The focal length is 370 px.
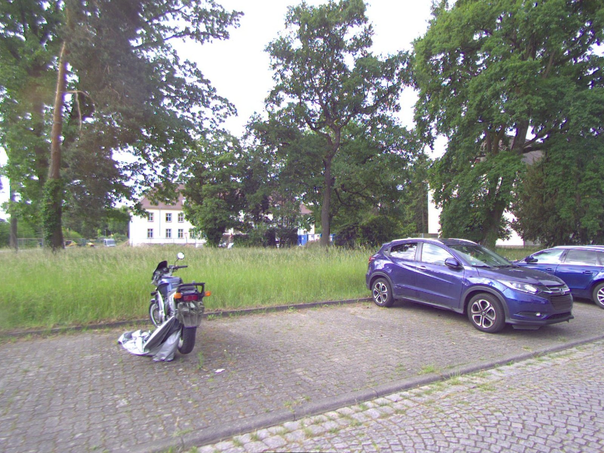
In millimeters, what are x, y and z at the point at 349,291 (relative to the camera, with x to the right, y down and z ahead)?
(1213, 1604, 9493)

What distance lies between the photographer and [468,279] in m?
6.75

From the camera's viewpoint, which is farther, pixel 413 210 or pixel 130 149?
pixel 413 210

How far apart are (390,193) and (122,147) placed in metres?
19.9

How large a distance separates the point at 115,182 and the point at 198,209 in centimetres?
2303

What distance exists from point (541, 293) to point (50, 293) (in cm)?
853

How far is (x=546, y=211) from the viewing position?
40.4m

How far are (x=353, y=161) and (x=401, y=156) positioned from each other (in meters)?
3.42

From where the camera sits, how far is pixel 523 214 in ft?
145

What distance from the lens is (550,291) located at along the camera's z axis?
21.0ft

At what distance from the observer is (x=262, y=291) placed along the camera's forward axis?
874 centimetres

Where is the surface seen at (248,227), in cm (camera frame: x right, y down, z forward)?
(-795, 17, 5532)

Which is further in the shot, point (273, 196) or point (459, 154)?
point (273, 196)

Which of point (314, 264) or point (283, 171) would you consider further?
point (283, 171)

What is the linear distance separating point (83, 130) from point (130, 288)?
596 inches

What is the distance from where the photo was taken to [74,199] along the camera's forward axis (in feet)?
61.6

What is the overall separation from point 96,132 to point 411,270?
19.8 meters

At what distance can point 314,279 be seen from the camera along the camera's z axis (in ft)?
32.4

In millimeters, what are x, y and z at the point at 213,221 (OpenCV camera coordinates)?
(-12262, -670, 51312)

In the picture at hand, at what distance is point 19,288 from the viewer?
23.1 feet

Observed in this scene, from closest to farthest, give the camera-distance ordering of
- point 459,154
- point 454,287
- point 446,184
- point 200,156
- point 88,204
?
point 454,287, point 88,204, point 459,154, point 446,184, point 200,156

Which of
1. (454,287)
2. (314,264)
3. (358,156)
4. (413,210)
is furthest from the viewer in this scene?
(413,210)

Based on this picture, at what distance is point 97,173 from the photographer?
18.8m
